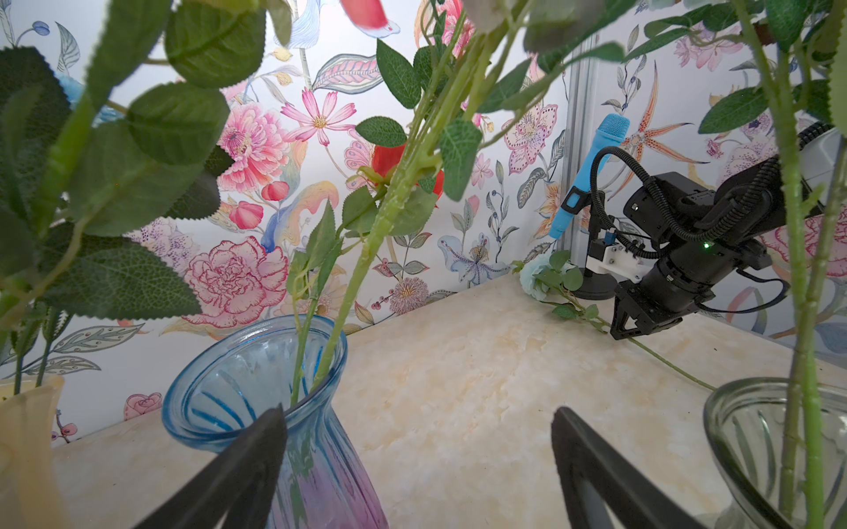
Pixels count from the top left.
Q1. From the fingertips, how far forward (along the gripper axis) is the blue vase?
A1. 0.079 m

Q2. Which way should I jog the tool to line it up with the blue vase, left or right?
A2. Left

